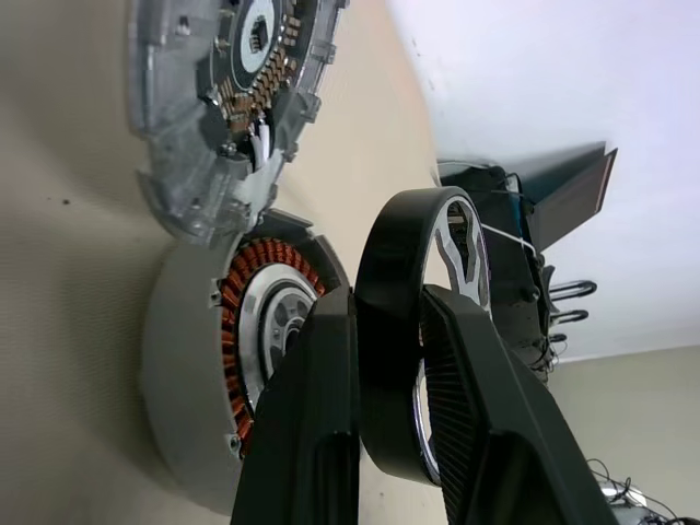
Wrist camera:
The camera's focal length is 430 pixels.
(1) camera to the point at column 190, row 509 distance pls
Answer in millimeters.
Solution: 117
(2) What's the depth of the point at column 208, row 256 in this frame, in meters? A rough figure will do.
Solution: 0.11
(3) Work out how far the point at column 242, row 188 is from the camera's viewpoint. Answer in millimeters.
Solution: 109
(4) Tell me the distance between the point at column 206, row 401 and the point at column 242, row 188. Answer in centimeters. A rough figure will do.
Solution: 5
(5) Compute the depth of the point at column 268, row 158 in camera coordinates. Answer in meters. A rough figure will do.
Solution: 0.12
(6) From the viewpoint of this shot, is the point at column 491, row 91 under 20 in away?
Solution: no
